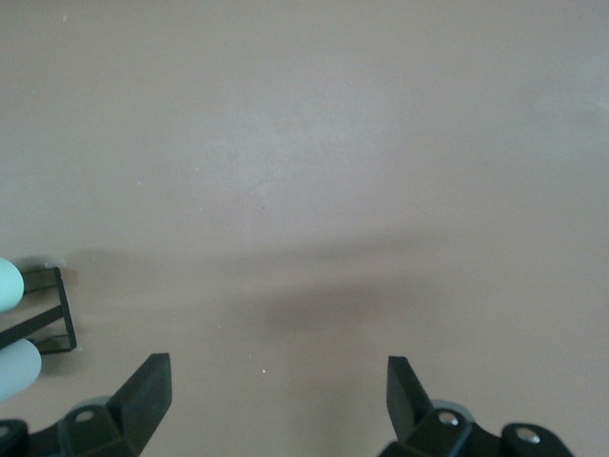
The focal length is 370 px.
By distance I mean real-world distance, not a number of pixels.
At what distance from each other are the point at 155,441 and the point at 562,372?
0.664 meters

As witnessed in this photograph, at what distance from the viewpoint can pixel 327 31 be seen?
1.706 ft

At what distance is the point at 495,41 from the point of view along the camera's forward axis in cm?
52.5

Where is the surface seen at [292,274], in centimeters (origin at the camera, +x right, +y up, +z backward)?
(-2.2, -6.8, -55.9)

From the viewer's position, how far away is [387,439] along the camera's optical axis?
23.33 inches

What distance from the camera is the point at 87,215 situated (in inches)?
21.39

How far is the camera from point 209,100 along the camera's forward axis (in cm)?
52.8

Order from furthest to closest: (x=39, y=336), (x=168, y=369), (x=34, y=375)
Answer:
1. (x=39, y=336)
2. (x=34, y=375)
3. (x=168, y=369)

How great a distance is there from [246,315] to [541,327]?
464 millimetres

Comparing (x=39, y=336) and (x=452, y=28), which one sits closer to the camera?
(x=452, y=28)

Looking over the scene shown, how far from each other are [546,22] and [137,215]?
0.657m

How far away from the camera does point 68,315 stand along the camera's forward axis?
1.828ft

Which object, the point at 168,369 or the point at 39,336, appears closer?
the point at 168,369

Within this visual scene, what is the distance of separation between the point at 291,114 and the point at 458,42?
26.1 centimetres

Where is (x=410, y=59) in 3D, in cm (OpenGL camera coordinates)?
(14.9, 24.5, -52.6)

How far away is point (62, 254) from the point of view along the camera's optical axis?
54.9 centimetres

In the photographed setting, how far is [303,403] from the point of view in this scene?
58.4 cm
